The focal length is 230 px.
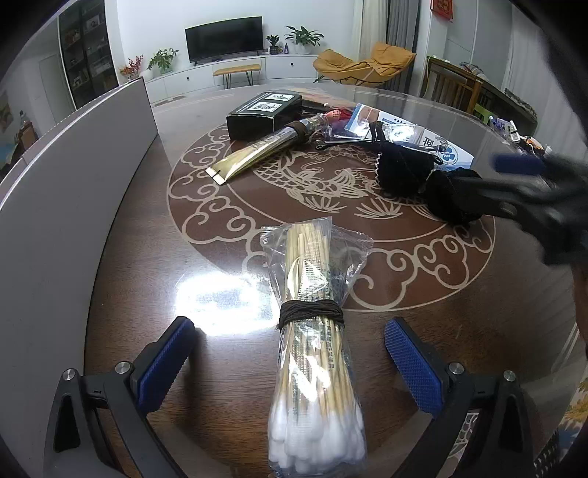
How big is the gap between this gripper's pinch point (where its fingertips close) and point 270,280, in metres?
0.028

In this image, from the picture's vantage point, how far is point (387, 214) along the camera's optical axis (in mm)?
185

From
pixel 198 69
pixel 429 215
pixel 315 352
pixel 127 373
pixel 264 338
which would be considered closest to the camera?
pixel 127 373

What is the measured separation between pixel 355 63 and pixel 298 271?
2.410 metres

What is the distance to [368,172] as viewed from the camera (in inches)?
8.72

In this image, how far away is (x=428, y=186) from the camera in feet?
0.597

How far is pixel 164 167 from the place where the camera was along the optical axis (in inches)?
9.34

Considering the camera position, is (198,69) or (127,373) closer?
(127,373)

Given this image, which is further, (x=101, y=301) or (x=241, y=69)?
(x=241, y=69)

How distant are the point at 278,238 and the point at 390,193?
0.414 ft

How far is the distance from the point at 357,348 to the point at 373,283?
0.154 ft

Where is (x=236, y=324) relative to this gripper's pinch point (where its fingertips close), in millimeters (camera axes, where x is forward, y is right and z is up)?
(2, -31, -9)

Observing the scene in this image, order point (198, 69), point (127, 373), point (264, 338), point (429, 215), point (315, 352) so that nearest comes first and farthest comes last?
point (127, 373), point (315, 352), point (264, 338), point (429, 215), point (198, 69)

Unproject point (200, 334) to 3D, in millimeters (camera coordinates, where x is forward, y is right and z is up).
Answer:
(128, -55, -50)

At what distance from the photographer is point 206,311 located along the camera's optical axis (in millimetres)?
137

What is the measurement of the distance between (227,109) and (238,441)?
45.7cm

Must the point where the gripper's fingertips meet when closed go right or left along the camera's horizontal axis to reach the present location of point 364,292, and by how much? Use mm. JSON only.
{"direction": "right", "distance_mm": 51}

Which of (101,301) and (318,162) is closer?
(101,301)

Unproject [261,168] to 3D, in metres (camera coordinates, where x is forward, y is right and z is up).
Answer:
(0.224, -0.028, 0.089)

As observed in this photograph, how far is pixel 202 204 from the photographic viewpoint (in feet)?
0.635

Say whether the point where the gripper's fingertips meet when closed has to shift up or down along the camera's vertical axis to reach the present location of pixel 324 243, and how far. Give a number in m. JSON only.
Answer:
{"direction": "up", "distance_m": 0.041}

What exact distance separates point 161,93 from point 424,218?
3.376m

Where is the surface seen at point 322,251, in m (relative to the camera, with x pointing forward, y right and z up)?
(0.130, 0.020, 0.001)

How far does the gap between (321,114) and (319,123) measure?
0.015 meters

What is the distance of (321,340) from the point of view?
3.73 inches

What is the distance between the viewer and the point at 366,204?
7.56 inches

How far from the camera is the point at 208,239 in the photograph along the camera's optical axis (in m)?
0.170
